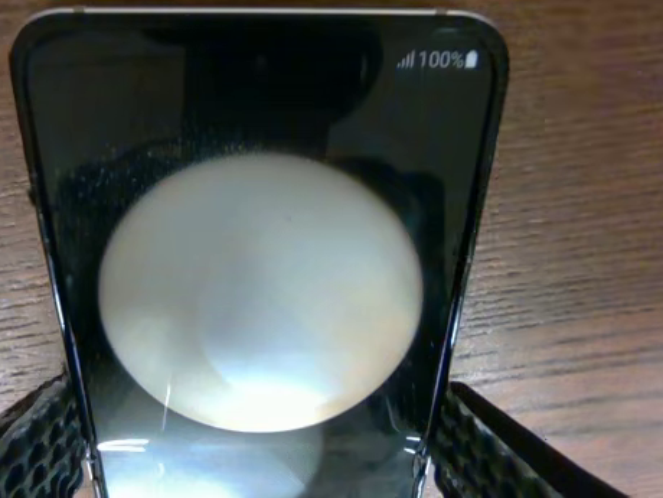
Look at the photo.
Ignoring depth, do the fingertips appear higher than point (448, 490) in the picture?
Yes.
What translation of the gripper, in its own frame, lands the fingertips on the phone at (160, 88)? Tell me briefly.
Approximately 15 millimeters to the left, 62 millimeters up and 1 millimeter forward.
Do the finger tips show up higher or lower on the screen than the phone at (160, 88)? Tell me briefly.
In the picture, the finger tips appear lower than the phone at (160, 88).
